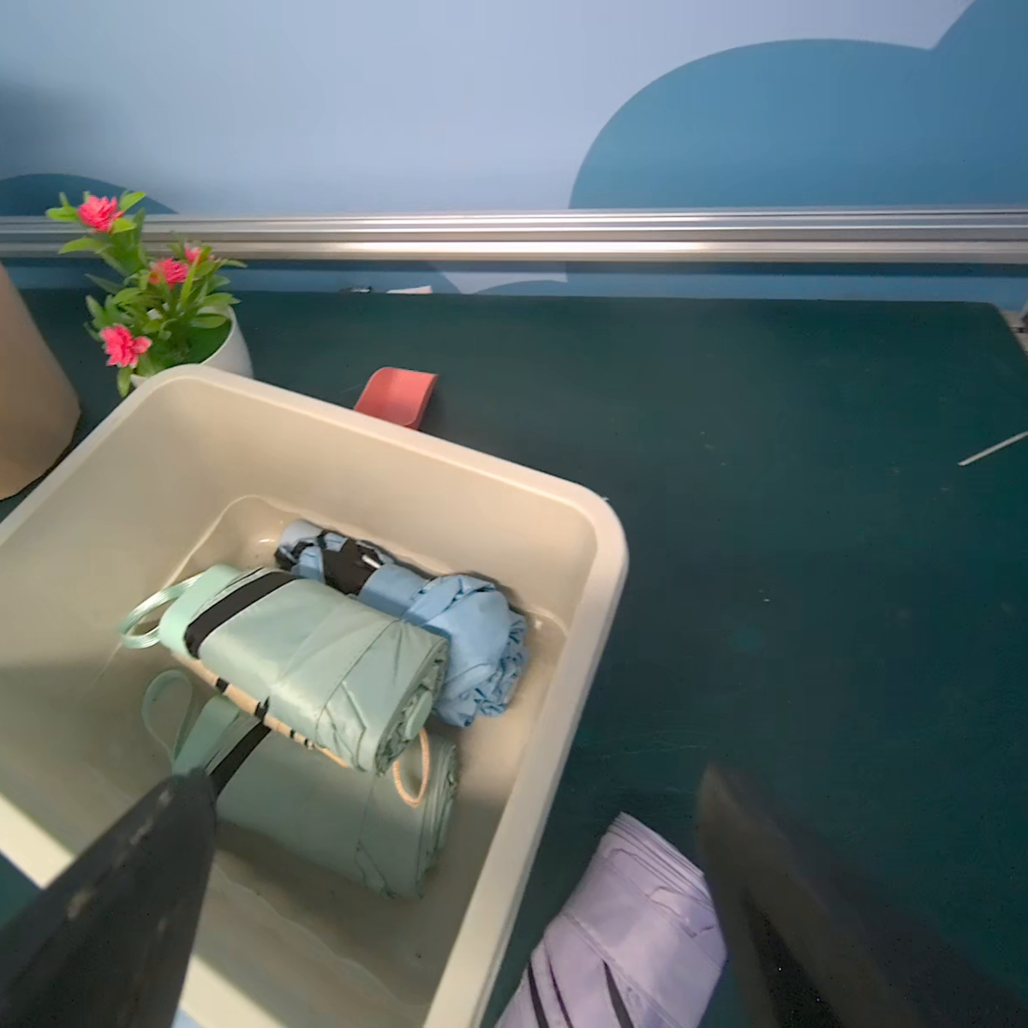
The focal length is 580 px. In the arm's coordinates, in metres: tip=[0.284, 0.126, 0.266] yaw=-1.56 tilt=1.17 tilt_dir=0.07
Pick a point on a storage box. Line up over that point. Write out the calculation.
Storage box: pixel (3, 687)
Where the gripper would land: (507, 919)
Error right in the image ≈ -0.268 m
Error up in the image ≈ 0.102 m
Image right, in the arm's axes = (cos(yaw), sin(yaw)) = (cos(-1.56), sin(-1.56)) = (0.011, -1.000)
Image up, in the arm's axes = (-sin(yaw), cos(yaw)) = (1.000, 0.011)
Move = error right * image right + error up * image up = -0.268 * (0.011, -1.000) + 0.102 * (1.000, 0.011) = (0.099, 0.269) m
New position = tip + move = (0.284, 0.126) + (0.099, 0.269) = (0.383, 0.395) m
Length of the move = sqrt(0.099^2 + 0.269^2) = 0.287 m
Lined up already (within 0.02 m)? 0.287 >= 0.02, so no
